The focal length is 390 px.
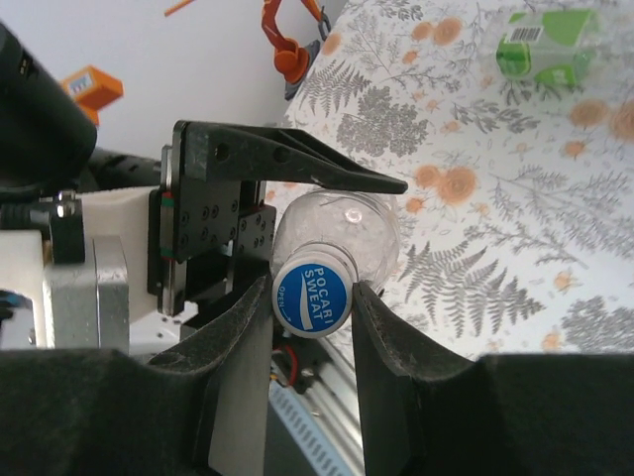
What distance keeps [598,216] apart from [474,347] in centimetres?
17.2

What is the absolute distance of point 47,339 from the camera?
0.394ft

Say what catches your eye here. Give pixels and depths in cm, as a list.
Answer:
- green-labelled bottle (543, 45): 37.1 cm

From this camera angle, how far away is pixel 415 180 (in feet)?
1.62

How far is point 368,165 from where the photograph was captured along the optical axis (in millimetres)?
550

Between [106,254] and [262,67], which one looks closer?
[106,254]

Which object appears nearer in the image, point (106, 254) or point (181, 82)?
point (106, 254)

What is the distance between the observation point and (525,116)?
42.3 centimetres

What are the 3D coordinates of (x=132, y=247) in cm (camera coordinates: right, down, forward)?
(-7.9, 0.5, 16.4)

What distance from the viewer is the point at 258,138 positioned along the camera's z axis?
172 millimetres

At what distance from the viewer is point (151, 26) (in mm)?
570

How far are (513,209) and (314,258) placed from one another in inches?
13.59

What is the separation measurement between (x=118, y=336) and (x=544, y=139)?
43.2cm

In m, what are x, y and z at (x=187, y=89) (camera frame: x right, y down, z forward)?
(-0.219, -0.244, 0.646)

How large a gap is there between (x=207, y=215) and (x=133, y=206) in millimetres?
34

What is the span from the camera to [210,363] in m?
0.03

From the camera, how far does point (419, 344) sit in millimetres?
84

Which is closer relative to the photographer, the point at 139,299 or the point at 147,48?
the point at 139,299
